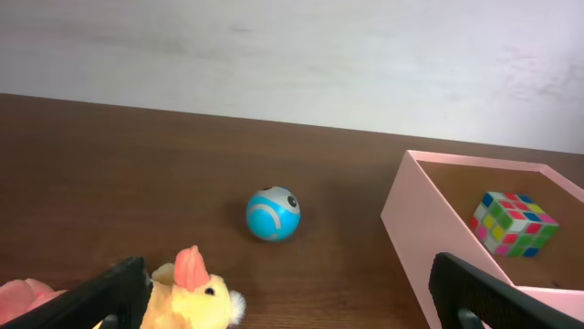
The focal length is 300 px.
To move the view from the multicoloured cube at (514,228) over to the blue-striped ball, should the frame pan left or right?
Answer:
Left
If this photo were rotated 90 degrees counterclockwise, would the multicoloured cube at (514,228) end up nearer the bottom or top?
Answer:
Top
